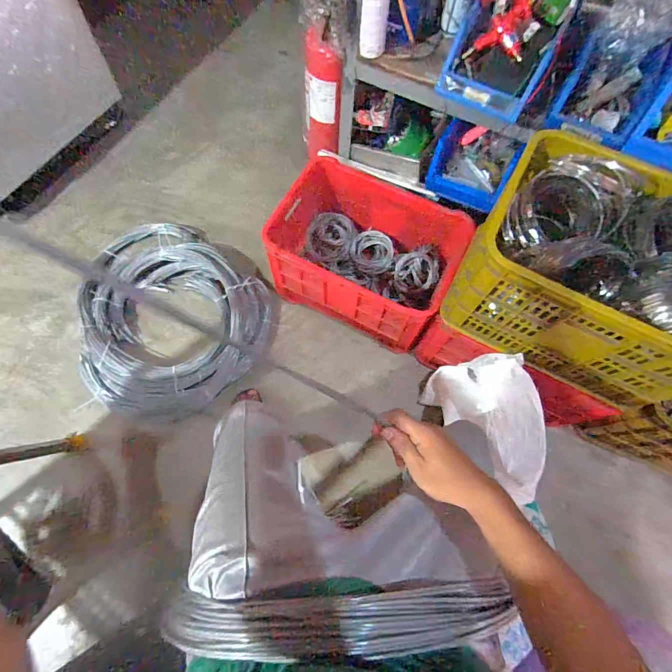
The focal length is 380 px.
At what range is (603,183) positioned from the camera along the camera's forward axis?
2.391 feet

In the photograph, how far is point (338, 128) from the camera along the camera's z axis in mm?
1194

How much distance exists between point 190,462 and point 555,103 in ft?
4.354

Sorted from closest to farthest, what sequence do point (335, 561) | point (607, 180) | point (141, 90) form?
point (335, 561), point (607, 180), point (141, 90)

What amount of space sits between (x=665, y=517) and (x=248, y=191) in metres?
1.976

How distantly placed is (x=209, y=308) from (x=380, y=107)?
2.852ft

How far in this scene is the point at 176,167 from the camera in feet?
5.524

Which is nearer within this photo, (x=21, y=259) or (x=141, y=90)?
(x=21, y=259)

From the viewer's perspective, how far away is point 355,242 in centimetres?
134.6

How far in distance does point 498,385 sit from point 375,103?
2.862 feet

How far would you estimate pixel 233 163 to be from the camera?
1717 mm

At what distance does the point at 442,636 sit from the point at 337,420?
832 millimetres

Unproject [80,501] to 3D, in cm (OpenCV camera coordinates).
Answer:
(-75.6, 49.1, 112.2)

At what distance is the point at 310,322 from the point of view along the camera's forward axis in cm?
132.4

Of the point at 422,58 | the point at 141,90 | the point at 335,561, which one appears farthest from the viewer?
the point at 141,90

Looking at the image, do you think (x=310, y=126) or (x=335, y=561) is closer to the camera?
(x=335, y=561)

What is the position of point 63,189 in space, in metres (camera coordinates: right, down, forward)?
(-1.074, -0.577, 1.495)

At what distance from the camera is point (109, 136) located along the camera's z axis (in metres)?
1.525

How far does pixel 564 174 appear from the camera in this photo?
760 mm

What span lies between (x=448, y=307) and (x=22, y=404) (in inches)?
59.72

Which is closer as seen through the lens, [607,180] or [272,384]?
[607,180]

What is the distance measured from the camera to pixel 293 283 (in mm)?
1192

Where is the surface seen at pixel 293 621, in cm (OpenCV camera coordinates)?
(-4.9, 32.6, 43.3)
